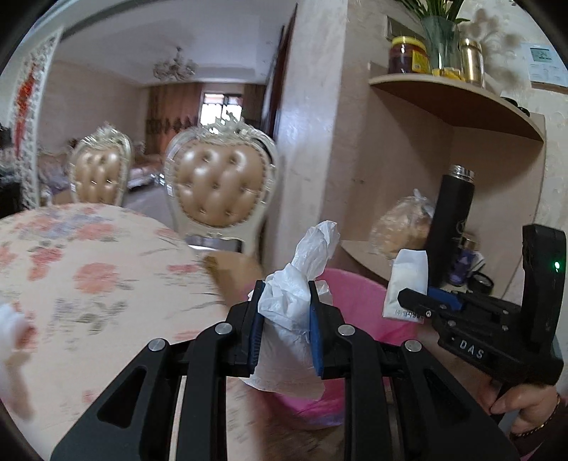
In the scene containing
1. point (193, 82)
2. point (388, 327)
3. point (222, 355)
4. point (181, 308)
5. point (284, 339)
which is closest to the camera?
point (222, 355)

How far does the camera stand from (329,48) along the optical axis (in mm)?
408

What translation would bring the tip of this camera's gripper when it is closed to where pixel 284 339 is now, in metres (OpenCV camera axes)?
(-0.001, 0.017, -0.032)

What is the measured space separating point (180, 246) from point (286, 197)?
0.54 m

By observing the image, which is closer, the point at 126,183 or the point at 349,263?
the point at 349,263

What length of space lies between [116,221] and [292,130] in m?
0.72

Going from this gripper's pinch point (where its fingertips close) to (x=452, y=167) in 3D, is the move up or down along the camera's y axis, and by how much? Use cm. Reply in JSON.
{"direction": "up", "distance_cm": 14.3}

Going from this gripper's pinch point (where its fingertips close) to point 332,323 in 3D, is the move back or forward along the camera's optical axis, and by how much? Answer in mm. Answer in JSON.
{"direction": "back", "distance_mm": 48}

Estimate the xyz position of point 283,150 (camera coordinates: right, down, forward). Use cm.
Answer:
(-1.7, -41.1, 102.6)

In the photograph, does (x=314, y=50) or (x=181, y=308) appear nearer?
(x=181, y=308)

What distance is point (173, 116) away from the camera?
4.31m

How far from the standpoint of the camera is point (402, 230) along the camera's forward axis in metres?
0.39

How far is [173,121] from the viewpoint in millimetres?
4354

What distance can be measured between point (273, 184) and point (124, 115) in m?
5.04

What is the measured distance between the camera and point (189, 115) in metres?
4.39

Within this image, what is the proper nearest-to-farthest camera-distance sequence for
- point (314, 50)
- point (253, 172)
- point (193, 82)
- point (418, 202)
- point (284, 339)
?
point (284, 339)
point (418, 202)
point (314, 50)
point (253, 172)
point (193, 82)

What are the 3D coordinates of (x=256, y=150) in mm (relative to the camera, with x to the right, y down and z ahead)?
(-130, -368, 908)

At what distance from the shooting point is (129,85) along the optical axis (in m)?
3.10

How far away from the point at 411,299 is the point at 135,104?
6.11 meters

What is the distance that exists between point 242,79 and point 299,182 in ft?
14.62

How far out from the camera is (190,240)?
3.217 ft

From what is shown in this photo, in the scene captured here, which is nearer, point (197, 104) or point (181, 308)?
point (181, 308)

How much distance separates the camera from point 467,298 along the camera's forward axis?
0.15m

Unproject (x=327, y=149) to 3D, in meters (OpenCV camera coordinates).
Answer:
(0.088, -0.180, 0.436)

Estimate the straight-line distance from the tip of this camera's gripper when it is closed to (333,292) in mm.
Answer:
280

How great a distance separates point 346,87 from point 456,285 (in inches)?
18.17

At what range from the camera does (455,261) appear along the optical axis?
1.065ft
